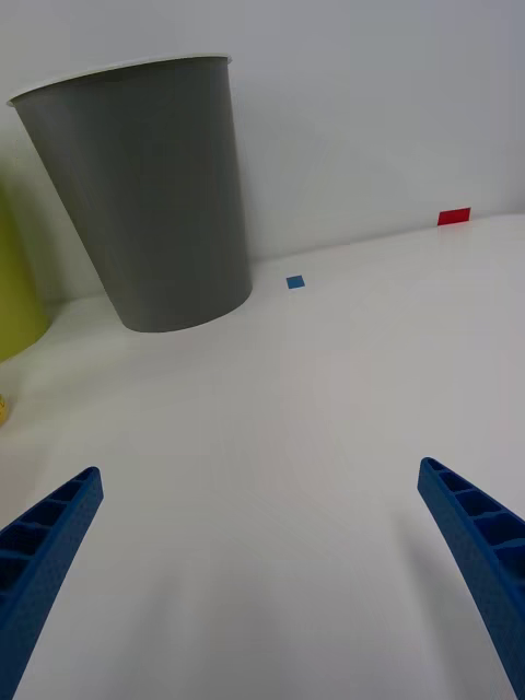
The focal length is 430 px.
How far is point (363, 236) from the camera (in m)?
0.593
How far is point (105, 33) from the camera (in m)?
0.458
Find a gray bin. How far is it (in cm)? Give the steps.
Position in the image: (152, 178)
Edge pixels: (117, 68), (162, 330)
Span in pixels = √((162 − 117)² + (330 − 68)²) = 266 px
Real span ≈ 22.7 cm
Distance from the camera = focal length × real span / span in pixels = 430 × 22.7 / 266 = 36.7 cm
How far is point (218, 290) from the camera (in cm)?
44.0
